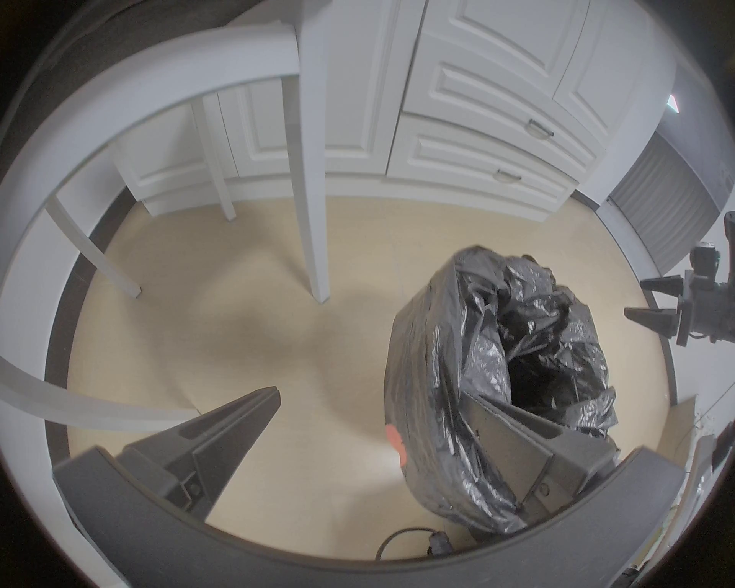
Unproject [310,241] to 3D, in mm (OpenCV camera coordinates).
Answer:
(-70, -66, 237)

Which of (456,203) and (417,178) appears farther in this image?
(456,203)

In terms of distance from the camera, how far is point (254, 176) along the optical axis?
1.462 feet

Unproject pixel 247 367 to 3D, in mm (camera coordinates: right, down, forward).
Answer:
(-211, 129, 306)

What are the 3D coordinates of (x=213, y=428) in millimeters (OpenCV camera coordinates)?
(-51, 45, 47)

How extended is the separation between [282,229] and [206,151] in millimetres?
259

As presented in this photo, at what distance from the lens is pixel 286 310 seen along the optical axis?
0.368 m

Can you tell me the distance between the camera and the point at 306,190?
173mm

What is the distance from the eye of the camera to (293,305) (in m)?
0.375

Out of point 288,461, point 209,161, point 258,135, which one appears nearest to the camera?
point 288,461

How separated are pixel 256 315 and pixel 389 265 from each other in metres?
0.305

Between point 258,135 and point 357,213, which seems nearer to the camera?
point 258,135

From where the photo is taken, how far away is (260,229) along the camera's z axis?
46.1cm

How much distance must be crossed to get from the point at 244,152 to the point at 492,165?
68.6 cm

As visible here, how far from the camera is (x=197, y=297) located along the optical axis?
34.9cm

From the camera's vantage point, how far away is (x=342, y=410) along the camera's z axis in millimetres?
298

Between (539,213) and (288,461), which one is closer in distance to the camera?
(288,461)

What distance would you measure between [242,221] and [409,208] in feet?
1.600

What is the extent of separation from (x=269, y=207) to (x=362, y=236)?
28.4 cm

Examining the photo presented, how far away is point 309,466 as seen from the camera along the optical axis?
0.247 m

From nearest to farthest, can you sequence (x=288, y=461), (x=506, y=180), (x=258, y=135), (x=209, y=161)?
(x=288, y=461) < (x=209, y=161) < (x=258, y=135) < (x=506, y=180)

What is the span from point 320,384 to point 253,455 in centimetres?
17.2

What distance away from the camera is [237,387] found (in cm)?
28.7
